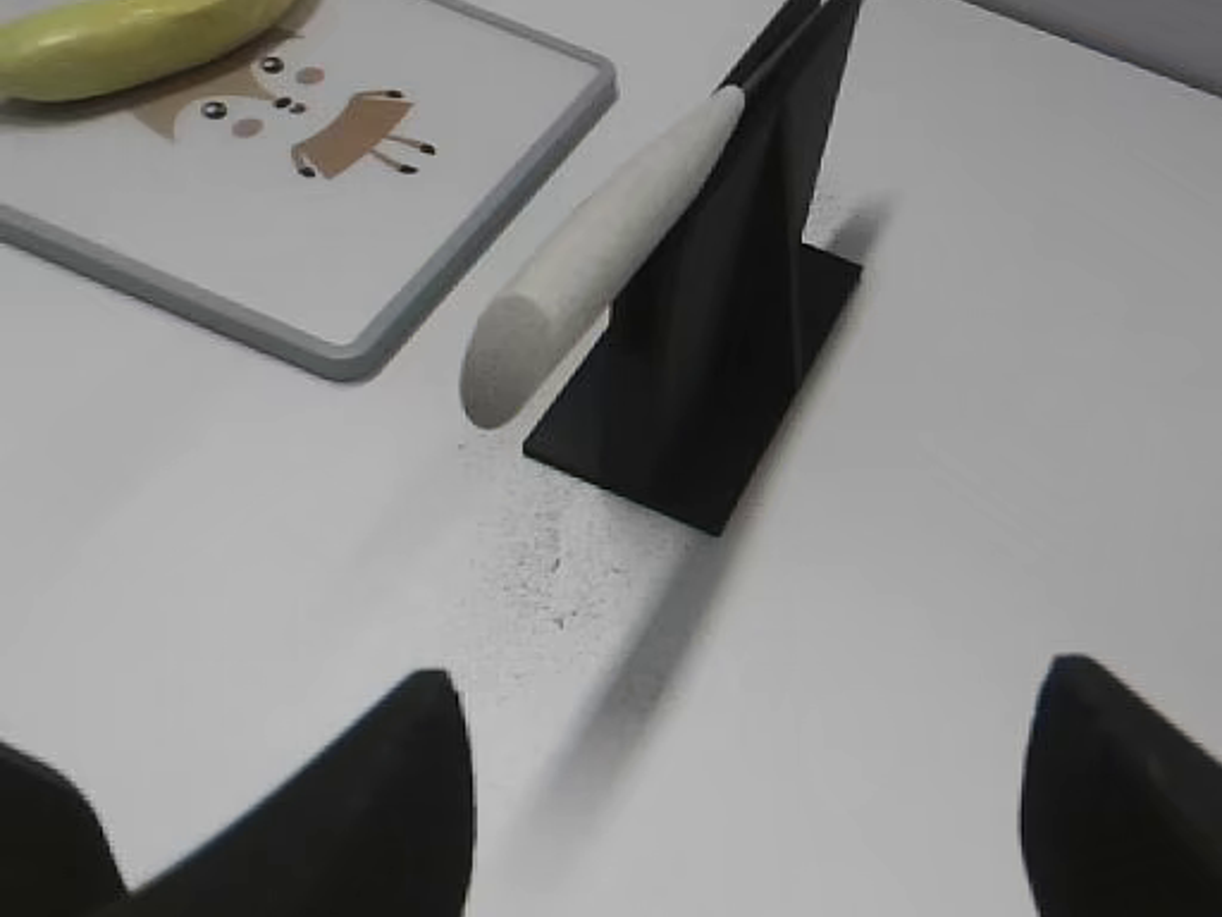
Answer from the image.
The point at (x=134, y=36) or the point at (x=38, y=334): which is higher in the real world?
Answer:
It's the point at (x=134, y=36).
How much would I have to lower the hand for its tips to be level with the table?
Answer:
The tips are 222 millimetres up.
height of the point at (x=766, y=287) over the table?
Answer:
Its height is 44 millimetres.
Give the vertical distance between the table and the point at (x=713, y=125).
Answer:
It's 135 millimetres up.
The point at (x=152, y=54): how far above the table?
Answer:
It's 23 millimetres up.
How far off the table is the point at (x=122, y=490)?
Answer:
Its height is 0 millimetres.
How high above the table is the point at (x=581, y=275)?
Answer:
Its height is 144 millimetres.
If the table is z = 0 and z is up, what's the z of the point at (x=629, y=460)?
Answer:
It's 19 millimetres up.
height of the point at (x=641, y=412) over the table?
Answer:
Its height is 45 millimetres.
